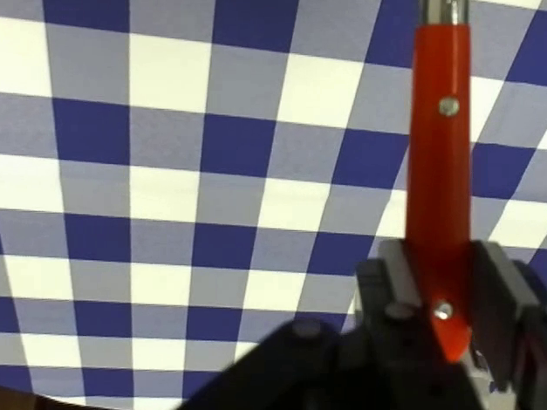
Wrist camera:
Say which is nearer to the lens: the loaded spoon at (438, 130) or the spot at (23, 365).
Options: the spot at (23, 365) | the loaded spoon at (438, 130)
the loaded spoon at (438, 130)
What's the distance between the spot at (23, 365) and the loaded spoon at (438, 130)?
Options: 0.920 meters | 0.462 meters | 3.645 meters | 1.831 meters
0.462 meters
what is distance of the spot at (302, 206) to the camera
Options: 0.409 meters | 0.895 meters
0.409 meters
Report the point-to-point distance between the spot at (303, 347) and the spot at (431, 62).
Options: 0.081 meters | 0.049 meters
0.081 meters
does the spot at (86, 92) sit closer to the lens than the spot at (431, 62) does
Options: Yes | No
No
